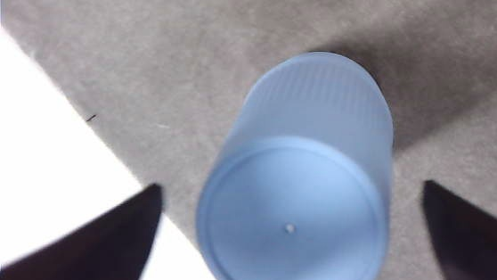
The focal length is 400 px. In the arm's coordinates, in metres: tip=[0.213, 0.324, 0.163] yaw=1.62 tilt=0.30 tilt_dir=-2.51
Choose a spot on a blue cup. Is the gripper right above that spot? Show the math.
Blue cup: pixel (291, 216)
Where the gripper would land: (295, 195)
Error right in the image ~ 0.001 m
Error up in the image ~ -0.004 m
Image right, in the arm's axes = (cos(yaw), sin(yaw)) = (cos(1.62), sin(1.62)) = (-0.049, 0.999)
Image up, in the arm's axes = (-sin(yaw), cos(yaw)) = (-0.999, -0.049)
Move = error right * image right + error up * image up = 0.001 * (-0.049, 0.999) + (-0.004) * (-0.999, -0.049) = (0.004, 0.001) m
New position = tip + move = (0.213, 0.324) + (0.004, 0.001) = (0.217, 0.325) m
Length of the move = sqrt(0.004**2 + 0.001**2) = 0.004 m
Lined up (within 0.02 m)? 0.004 < 0.02, so yes
